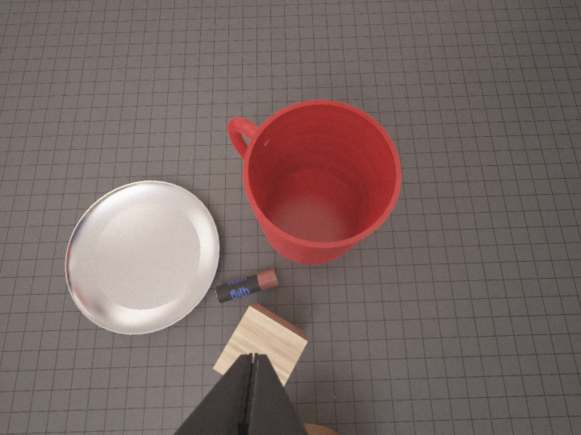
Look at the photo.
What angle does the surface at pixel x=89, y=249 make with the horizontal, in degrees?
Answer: 17
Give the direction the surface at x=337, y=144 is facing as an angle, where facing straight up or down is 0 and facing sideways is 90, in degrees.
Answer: 90
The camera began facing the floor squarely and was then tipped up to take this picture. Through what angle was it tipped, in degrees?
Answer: 14
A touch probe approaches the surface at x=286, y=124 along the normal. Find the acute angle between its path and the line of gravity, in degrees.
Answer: 90
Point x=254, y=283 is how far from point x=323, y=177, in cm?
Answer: 11
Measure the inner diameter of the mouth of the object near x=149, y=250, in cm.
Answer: 13
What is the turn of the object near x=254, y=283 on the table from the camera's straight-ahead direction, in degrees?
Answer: 75
